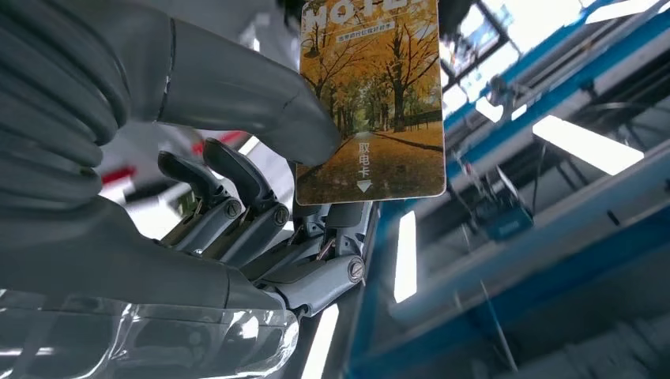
Quick one: depth of the surface at column 236, row 171?
17.0 cm
